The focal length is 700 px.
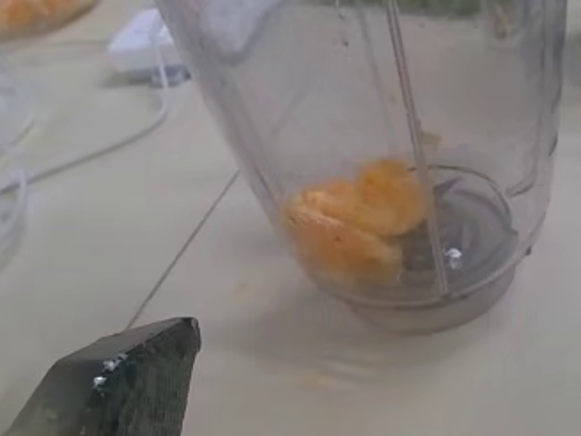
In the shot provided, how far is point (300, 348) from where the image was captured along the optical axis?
277 mm

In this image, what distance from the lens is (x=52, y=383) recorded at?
0.072 meters

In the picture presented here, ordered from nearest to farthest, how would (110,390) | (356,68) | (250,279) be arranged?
(110,390), (356,68), (250,279)

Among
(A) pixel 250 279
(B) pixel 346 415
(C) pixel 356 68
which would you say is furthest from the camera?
(A) pixel 250 279

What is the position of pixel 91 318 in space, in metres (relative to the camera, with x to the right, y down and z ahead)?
(-0.091, 0.047, 0.332)

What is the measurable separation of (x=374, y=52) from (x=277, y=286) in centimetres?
15.1

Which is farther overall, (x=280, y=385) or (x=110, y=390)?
(x=280, y=385)

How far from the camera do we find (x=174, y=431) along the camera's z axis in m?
0.090

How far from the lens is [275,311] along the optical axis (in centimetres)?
29.8

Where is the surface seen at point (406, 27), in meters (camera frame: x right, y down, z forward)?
(0.029, -0.047, 0.177)

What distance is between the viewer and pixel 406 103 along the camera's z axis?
0.192 meters

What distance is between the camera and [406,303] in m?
0.246

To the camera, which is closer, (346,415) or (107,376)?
(107,376)

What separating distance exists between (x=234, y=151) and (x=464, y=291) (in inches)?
3.78

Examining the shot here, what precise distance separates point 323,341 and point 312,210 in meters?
0.068

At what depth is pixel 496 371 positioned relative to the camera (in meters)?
0.240

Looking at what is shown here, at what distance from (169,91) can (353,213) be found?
29.8 centimetres

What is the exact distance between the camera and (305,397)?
257 mm

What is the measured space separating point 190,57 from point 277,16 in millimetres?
37

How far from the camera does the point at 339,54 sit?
179mm

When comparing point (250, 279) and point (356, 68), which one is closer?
point (356, 68)

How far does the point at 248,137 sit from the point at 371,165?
1.46 inches

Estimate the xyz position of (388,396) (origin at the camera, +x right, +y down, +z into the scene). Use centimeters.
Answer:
(3.5, 6.5, 24.6)
